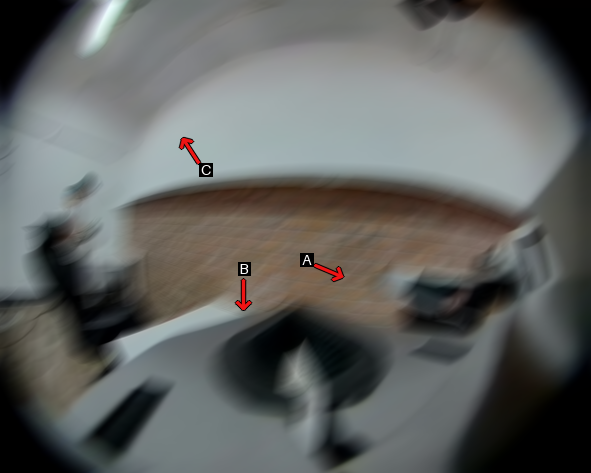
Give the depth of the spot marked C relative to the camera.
I'd say 791 millimeters.
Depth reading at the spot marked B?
Roughly 702 millimeters from the viewpoint.
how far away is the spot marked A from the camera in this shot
The depth is 599 millimeters.
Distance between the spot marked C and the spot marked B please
Around 1313 millimeters, point to point.
